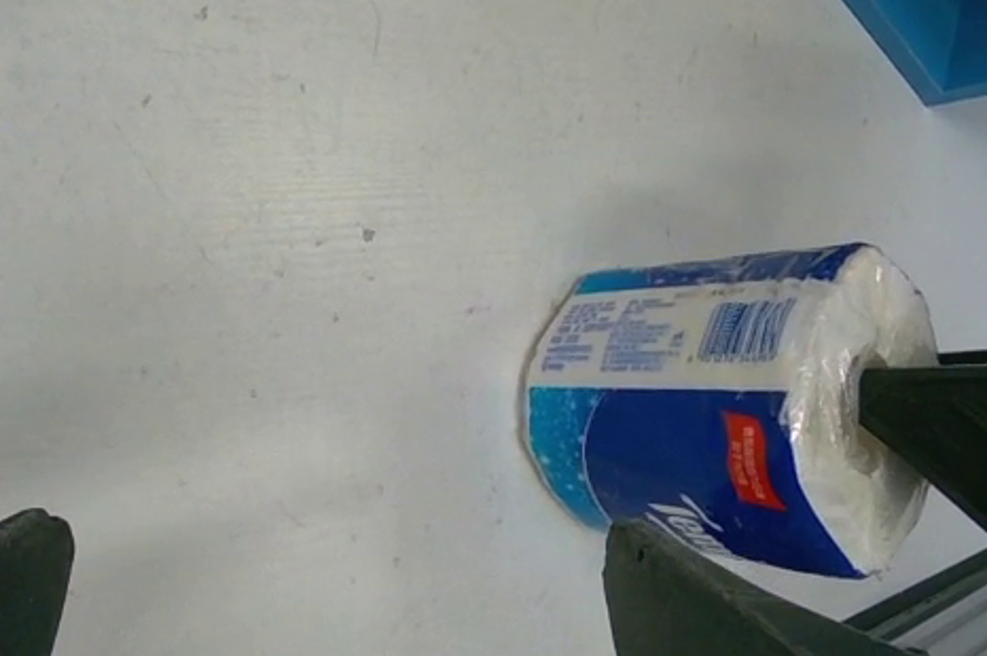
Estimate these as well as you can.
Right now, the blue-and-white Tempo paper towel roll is 0.187m from the gripper tips.
